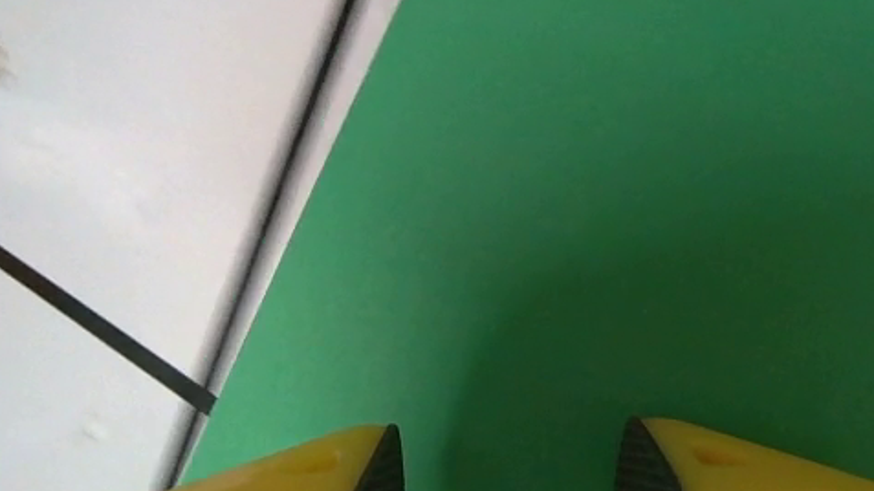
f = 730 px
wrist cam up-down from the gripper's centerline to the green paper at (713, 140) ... up 3.9 cm
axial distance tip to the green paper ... 1.3 cm
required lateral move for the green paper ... right
